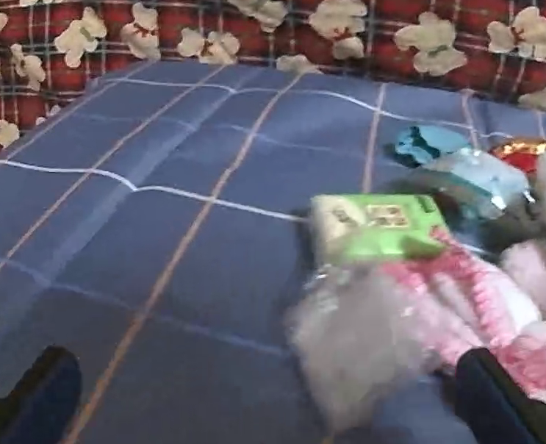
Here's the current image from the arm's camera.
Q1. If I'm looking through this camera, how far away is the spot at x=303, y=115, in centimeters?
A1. 37.2

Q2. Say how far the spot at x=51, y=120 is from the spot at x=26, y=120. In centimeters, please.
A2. 29.4

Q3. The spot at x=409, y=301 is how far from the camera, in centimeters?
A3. 15.4

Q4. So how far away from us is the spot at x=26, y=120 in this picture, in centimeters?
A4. 59.3

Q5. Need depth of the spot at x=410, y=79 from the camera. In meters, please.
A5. 0.455

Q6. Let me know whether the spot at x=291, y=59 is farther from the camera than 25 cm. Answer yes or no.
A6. Yes.

